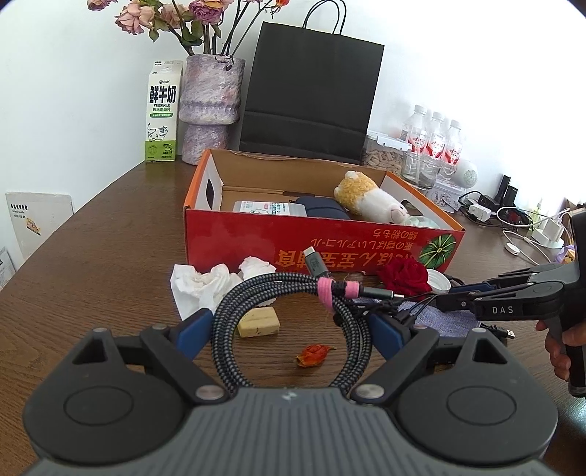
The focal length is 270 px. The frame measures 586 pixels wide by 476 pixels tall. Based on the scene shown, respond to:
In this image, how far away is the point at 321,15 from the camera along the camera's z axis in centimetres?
46.8

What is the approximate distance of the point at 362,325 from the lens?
13.7cm

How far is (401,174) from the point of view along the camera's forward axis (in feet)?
1.829

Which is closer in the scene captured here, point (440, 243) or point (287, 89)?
point (440, 243)

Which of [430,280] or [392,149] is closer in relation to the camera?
[430,280]

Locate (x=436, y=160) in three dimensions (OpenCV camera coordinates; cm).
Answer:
(38.0, -22.1, 61.4)

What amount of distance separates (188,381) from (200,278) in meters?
0.180

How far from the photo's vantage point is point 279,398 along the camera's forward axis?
2.25 inches

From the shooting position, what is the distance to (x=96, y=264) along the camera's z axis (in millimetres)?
239

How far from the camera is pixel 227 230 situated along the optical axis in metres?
0.236

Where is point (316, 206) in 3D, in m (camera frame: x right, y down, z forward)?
(0.034, -0.052, 0.363)

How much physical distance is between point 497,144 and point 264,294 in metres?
0.896

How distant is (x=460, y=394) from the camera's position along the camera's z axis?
5.0cm

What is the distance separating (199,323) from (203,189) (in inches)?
8.26

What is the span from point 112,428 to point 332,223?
234 millimetres

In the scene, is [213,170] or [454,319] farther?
[213,170]

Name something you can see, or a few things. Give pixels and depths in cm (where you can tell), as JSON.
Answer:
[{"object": "coiled braided cable", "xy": [293, 322]}, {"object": "milk carton", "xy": [164, 112], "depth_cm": 49.3}, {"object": "red cardboard box", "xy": [256, 235], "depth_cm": 24.5}]

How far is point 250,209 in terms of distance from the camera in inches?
11.74
